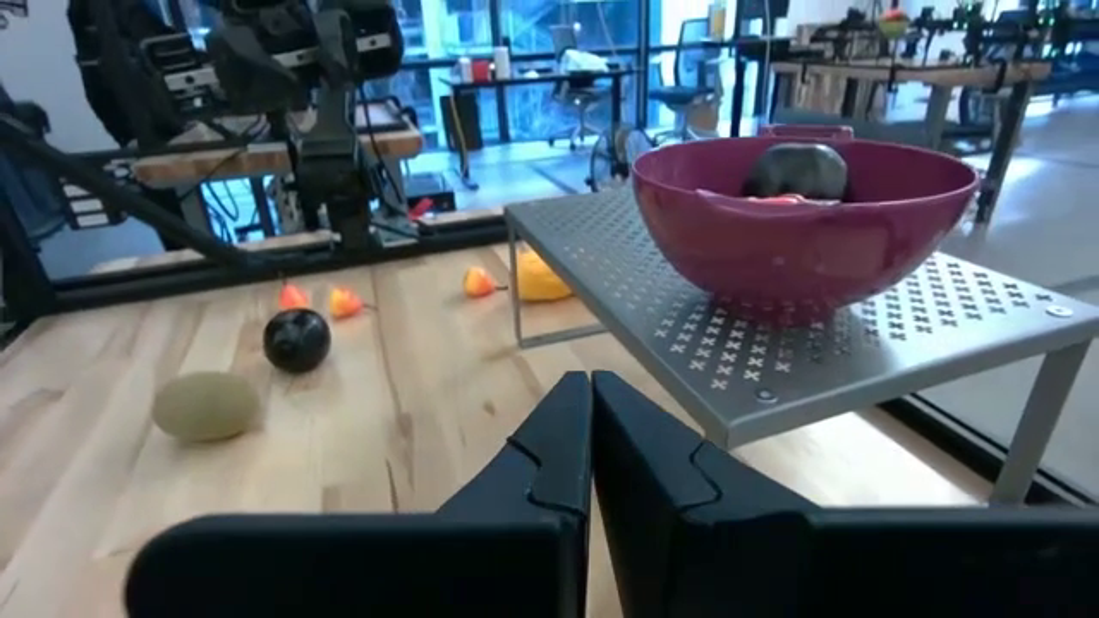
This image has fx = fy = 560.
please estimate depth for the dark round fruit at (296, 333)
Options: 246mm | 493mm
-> 493mm
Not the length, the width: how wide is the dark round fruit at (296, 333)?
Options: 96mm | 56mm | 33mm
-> 56mm
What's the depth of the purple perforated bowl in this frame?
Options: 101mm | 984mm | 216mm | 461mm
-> 216mm
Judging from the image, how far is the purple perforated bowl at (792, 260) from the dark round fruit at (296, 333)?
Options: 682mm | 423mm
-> 423mm
